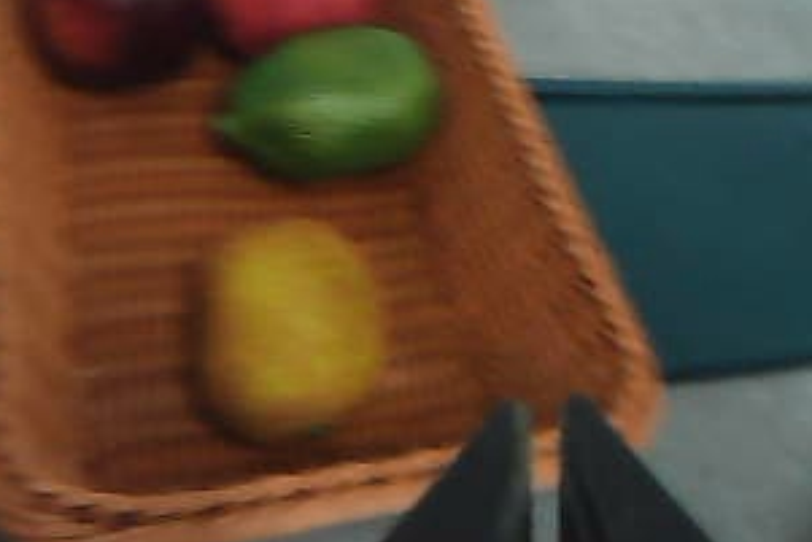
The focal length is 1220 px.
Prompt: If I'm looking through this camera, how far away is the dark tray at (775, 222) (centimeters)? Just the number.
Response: 55.3

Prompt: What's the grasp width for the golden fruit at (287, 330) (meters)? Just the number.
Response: 0.054

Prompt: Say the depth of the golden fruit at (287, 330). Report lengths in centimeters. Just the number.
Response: 35.9

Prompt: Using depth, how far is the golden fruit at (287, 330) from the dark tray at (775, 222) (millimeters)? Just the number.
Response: 265

